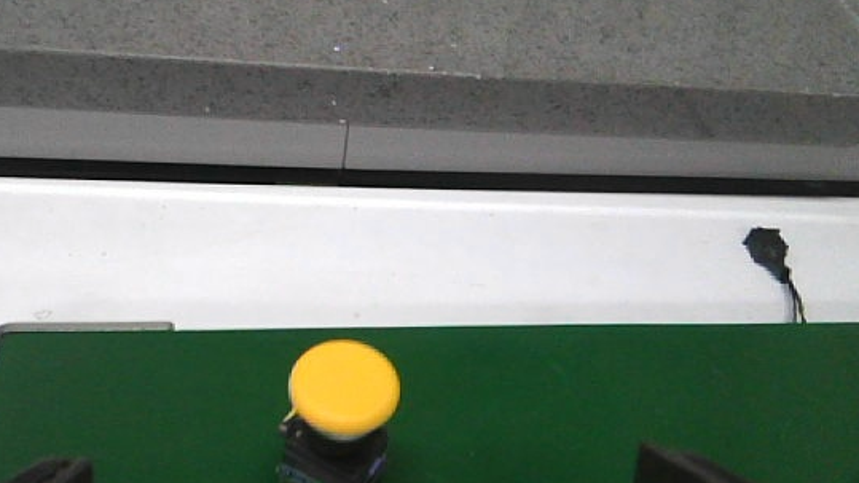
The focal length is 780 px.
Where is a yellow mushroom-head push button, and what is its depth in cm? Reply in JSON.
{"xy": [341, 384], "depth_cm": 27.4}
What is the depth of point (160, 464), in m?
0.32
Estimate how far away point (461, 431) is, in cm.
35.1
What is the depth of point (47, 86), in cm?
46.3
